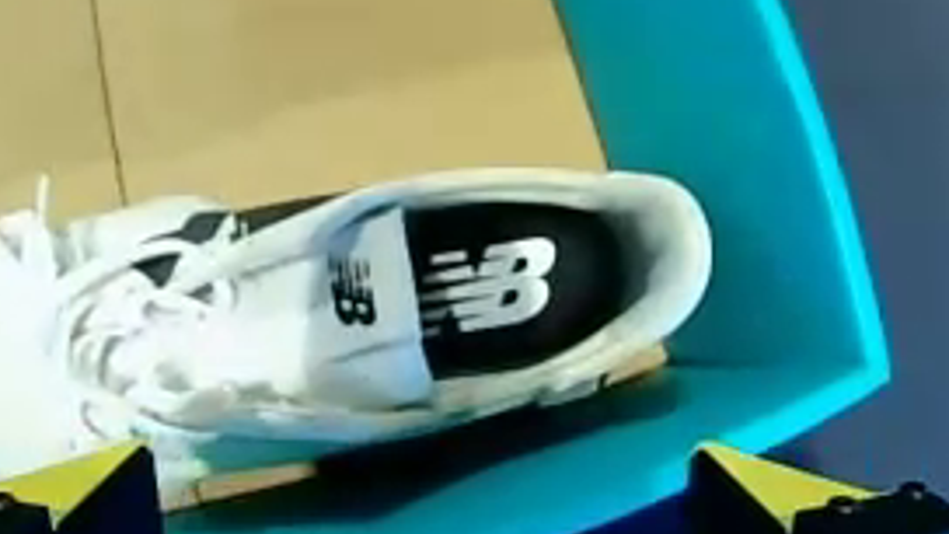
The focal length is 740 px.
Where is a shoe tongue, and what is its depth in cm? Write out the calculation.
Location: (326, 322)
Edges: (313, 252), (340, 403)
Size in pixels = sqrt((340 - 313)^2 + (403 - 252)^2) = 153 px
Actual size ≈ 4.1 cm
Depth = focal length * actual size / size in pixels = 740 * 4.1 / 153 = 19.8 cm
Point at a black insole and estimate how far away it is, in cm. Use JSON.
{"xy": [521, 280], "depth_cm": 26.3}
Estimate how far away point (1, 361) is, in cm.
19.8
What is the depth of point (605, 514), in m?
0.16
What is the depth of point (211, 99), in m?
0.31
